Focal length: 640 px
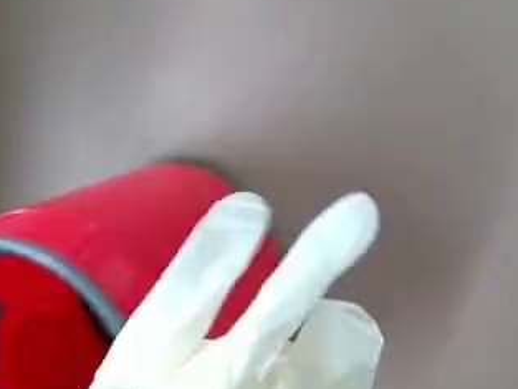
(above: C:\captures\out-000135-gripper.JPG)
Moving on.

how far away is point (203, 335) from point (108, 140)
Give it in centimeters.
distance from point (108, 140) to point (203, 335) is roughly 38.1 centimeters
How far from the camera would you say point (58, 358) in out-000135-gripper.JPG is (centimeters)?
The depth of point (58, 358) in out-000135-gripper.JPG is 46.6 centimeters.
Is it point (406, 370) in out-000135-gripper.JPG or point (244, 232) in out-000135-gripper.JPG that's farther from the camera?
Of point (406, 370) in out-000135-gripper.JPG and point (244, 232) in out-000135-gripper.JPG, the one with the larger depth is point (406, 370) in out-000135-gripper.JPG.
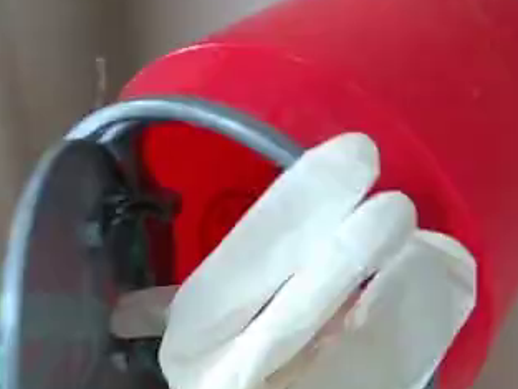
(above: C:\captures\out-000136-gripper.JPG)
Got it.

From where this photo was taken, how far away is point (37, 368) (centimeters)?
Relative to the camera, point (37, 368) sits at a depth of 16.8 centimeters.
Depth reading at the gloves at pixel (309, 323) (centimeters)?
The gloves at pixel (309, 323) sits 15.2 centimeters from the camera.
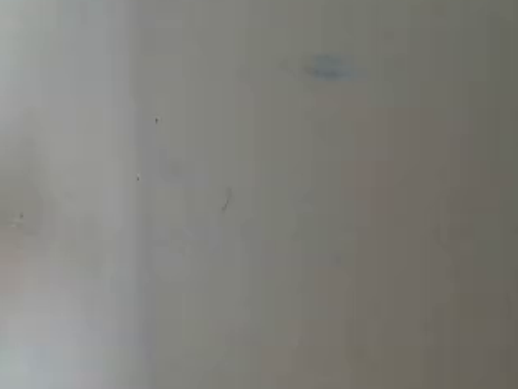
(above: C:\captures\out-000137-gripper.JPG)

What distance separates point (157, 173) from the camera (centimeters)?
The range from the camera to point (157, 173) is 59.4 centimeters.
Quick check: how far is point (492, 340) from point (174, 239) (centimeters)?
Measured in 3D, the distance from point (492, 340) to point (174, 239) is 31.5 centimeters.
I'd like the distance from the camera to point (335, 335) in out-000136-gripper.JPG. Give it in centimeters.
The z-distance from the camera to point (335, 335) in out-000136-gripper.JPG is 15.7 centimeters.
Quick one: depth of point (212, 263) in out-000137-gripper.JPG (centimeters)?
Looking through the camera, point (212, 263) in out-000137-gripper.JPG is about 59.8 centimeters away.
